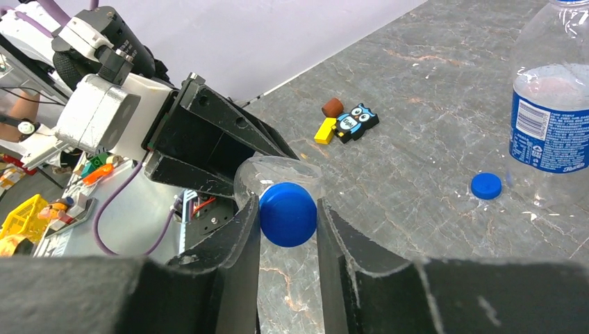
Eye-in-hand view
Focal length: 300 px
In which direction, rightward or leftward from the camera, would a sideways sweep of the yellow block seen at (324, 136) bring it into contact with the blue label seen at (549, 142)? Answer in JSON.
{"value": "rightward"}

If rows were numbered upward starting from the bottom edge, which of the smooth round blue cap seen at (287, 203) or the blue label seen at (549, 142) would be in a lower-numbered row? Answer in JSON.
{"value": "the smooth round blue cap"}

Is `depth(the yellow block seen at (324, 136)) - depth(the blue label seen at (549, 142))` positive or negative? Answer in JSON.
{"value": "positive"}

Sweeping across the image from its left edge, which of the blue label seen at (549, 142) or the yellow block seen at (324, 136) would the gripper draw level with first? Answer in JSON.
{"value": "the yellow block"}

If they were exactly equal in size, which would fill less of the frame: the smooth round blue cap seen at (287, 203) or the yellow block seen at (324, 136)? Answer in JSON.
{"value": "the yellow block"}

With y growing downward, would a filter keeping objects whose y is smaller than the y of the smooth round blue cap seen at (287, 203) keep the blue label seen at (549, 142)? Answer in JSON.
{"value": "yes"}

